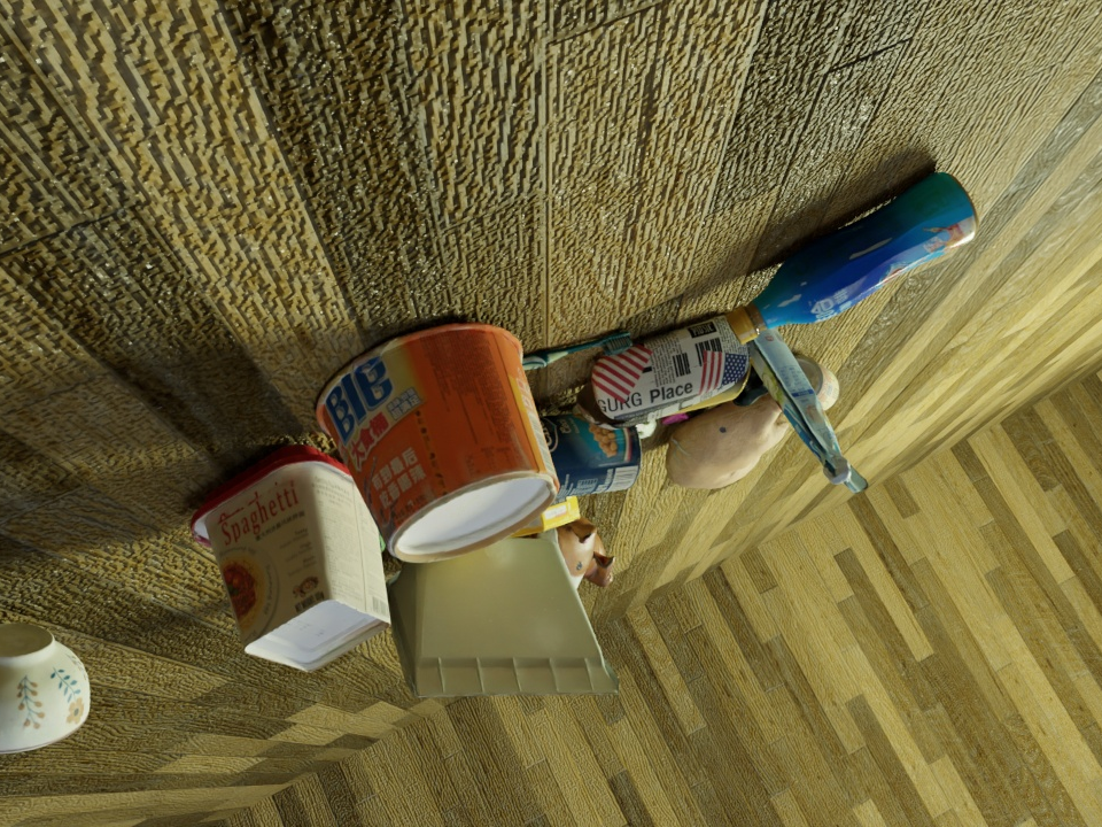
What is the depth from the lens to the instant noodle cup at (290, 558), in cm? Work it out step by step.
Opposite edges: (254, 465), (339, 657)
Actual size across the line of sight ≈ 15.0 cm
Size in pixels = √((339 - 254)² + (657 - 465)²) = 210 px
Focal length ≈ 1050 px
Distance = focal length × actual size / size in pixels = 1050 × 15.0 / 210 = 75.0 cm
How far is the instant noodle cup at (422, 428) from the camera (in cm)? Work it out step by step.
Opposite edges: (405, 335), (468, 552)
Actual size across the line of sight ≈ 15.4 cm
Size in pixels = √((468 - 405)² + (552 - 335)²) = 226 px
Distance = focal length × actual size / size in pixels = 1050 × 15.4 / 226 = 71.5 cm
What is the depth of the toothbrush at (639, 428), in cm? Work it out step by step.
Opposite edges: (573, 412), (656, 428)
Actual size across the line of sight ≈ 8.6 cm
Size in pixels = √((656 - 573)² + (428 - 412)²) = 85 px
Distance = focal length × actual size / size in pixels = 1050 × 8.6 / 85 = 106.2 cm
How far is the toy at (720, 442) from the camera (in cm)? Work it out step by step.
Opposite edges: (667, 476), (783, 415)
Actual size across the line of sight ≈ 15.3 cm
Size in pixels = √((783 - 667)² + (476 - 415)²) = 131 px
Distance = focal length × actual size / size in pixels = 1050 × 15.3 / 131 = 122.6 cm
